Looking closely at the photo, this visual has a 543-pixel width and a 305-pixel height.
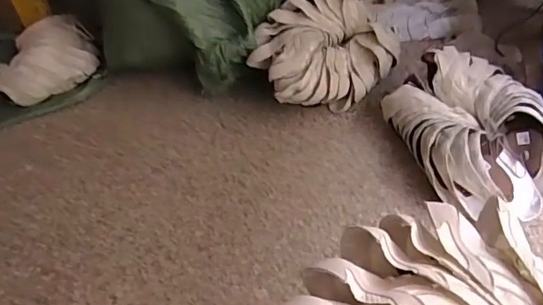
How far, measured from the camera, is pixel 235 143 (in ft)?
4.220

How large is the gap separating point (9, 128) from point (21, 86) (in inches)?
4.54

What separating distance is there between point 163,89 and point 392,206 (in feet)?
2.394

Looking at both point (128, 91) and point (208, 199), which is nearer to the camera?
point (208, 199)

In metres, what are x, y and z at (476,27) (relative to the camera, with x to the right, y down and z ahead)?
(0.650, -0.399, 1.553)

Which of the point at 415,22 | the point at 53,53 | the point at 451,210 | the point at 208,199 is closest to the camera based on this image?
the point at 451,210

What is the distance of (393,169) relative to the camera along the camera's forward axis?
1.188 meters

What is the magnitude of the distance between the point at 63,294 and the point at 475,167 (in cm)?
85.7

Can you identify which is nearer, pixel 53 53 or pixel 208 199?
pixel 208 199

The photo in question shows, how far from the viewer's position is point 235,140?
1.293m

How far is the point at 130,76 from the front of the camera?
148.7 centimetres

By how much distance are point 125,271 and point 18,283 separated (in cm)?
20.5

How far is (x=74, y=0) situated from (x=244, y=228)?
0.947 m

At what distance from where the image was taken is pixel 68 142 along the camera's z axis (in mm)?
1341

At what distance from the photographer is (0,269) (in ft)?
3.457

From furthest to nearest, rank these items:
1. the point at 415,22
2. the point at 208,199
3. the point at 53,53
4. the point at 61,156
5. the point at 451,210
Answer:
the point at 415,22 → the point at 53,53 → the point at 61,156 → the point at 208,199 → the point at 451,210

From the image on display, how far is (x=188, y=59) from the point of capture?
1420mm

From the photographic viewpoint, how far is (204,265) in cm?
102.3

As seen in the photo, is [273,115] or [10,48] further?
[10,48]

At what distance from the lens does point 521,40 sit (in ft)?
5.070

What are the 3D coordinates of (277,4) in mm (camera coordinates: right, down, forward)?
(18, -397, 1366)

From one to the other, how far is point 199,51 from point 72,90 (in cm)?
41.5

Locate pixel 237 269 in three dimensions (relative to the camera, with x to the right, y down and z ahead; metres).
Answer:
(-0.067, 0.236, 1.011)
